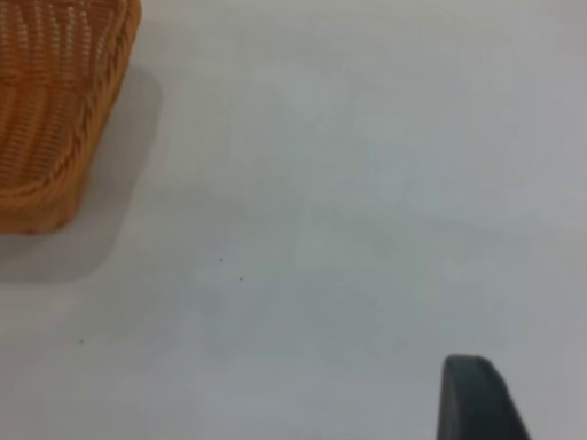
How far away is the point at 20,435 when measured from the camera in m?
0.408

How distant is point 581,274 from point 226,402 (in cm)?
25.5

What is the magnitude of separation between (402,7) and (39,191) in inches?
14.47

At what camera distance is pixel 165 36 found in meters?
0.589

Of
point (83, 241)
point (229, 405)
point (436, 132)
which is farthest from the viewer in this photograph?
point (436, 132)

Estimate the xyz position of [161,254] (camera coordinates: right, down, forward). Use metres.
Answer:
(-0.091, 0.024, 0.477)

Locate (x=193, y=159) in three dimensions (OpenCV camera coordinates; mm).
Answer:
(-75, -45, 521)

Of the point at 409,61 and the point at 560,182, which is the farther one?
the point at 409,61

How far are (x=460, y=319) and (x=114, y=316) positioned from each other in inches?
8.89

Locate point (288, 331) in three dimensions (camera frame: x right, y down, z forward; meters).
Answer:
(-0.003, 0.072, 0.450)

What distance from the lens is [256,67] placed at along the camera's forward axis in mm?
574

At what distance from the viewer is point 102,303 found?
0.456 m

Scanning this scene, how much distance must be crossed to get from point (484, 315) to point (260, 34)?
0.982 feet

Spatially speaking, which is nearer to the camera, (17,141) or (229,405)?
(229,405)

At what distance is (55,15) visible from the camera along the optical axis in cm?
50.7

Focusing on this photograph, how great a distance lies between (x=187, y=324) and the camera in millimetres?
449

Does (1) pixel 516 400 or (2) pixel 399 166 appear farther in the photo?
(2) pixel 399 166

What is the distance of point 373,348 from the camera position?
445 millimetres

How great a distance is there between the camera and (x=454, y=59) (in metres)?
0.586

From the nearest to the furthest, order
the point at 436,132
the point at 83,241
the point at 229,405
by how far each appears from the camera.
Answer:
the point at 229,405, the point at 83,241, the point at 436,132

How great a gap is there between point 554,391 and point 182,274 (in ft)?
0.814

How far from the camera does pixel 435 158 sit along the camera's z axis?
530mm

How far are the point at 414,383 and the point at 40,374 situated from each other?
9.09 inches
